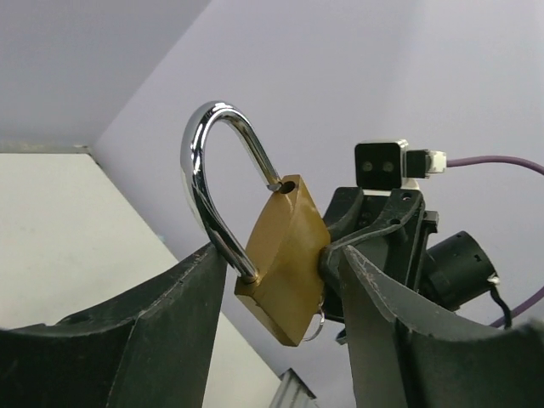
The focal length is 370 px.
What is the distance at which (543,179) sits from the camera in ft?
2.319

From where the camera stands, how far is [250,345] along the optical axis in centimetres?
86.4

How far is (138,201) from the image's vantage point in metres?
0.937

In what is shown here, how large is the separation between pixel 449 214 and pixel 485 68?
0.302m

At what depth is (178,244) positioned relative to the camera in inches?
36.36

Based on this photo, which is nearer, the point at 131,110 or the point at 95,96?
the point at 95,96

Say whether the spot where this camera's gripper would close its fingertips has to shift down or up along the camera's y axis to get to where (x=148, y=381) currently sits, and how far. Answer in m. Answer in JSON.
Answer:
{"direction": "down", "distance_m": 0.017}

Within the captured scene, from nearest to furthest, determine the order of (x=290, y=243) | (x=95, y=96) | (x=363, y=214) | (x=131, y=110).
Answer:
(x=290, y=243) → (x=363, y=214) → (x=95, y=96) → (x=131, y=110)

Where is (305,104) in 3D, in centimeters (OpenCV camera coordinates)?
(7.5, -21.6, 80.3)

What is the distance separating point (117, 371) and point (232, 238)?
74mm

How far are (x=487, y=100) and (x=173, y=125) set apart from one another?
0.688 metres

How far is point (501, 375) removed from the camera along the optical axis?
0.116 ft

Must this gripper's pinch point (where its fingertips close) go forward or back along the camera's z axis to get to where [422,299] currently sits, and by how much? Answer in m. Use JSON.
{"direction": "back", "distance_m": 0.062}

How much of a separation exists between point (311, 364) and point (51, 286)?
571 mm

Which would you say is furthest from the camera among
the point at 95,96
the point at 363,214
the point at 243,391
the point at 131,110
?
the point at 131,110

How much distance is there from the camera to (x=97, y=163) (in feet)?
3.133

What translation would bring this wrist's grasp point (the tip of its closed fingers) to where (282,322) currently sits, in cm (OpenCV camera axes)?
(0.1, 3.3, 1.0)

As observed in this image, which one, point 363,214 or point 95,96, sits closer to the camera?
point 363,214

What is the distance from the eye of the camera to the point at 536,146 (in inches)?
27.62

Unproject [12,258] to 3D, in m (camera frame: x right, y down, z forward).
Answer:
(-0.391, 0.083, 0.573)

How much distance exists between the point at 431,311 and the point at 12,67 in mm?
757

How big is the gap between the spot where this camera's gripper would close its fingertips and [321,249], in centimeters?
4.1

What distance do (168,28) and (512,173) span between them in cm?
78.1

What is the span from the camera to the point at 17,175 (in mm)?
697

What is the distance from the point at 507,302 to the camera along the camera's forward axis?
74.9 centimetres

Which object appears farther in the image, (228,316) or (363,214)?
(228,316)

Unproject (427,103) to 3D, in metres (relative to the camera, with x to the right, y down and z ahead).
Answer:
(0.321, -0.208, 0.743)
